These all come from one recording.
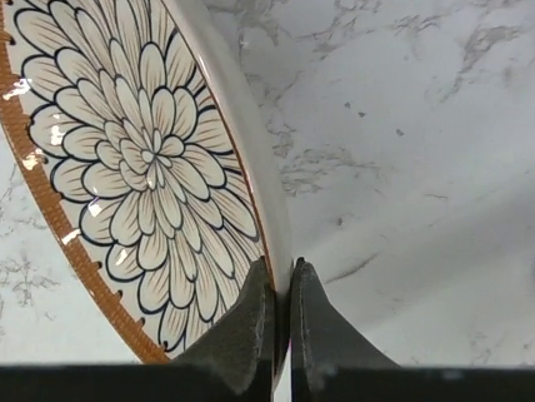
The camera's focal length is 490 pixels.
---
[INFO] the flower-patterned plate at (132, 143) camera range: 20.5 centimeters
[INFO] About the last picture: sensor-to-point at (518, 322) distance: 26.5 centimeters
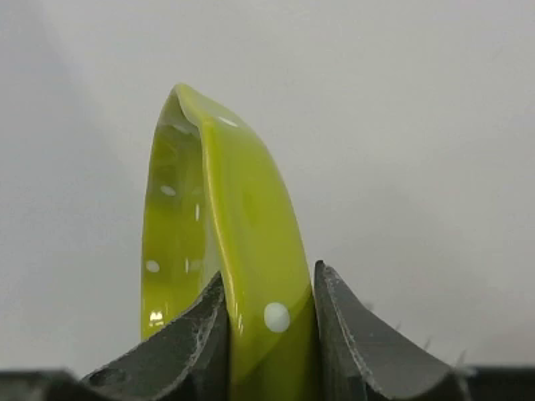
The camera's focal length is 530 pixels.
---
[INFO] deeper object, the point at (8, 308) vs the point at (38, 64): the point at (8, 308)
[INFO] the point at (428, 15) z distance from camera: 36.7 centimeters
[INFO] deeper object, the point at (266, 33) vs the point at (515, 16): the point at (266, 33)
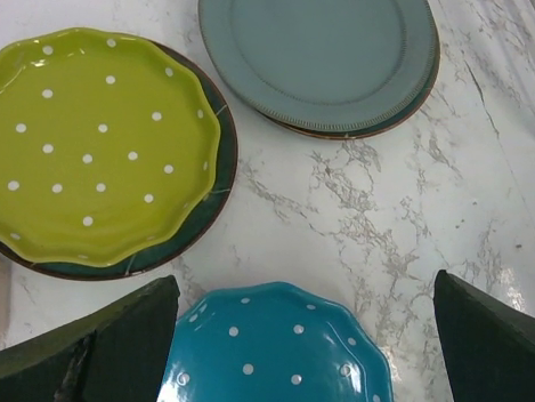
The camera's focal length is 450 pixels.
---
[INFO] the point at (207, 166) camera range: 36.9 centimeters
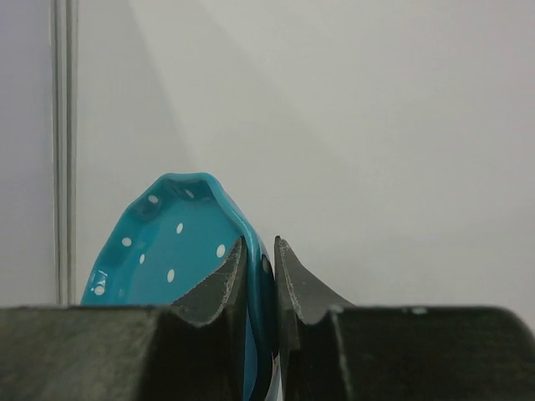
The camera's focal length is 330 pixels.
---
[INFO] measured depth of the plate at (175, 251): 19.9 centimeters
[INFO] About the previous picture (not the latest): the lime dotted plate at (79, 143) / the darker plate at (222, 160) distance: 11.3 centimeters
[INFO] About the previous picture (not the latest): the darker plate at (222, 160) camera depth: 37.5 centimeters
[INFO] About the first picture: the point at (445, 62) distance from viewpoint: 25.3 centimeters
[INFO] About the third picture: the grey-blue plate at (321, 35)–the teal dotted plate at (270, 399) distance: 32.2 centimeters
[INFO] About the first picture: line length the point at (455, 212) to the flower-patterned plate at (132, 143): 17.1 centimeters
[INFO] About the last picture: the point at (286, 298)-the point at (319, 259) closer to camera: the point at (286, 298)
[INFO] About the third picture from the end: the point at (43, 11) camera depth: 52.3 centimeters
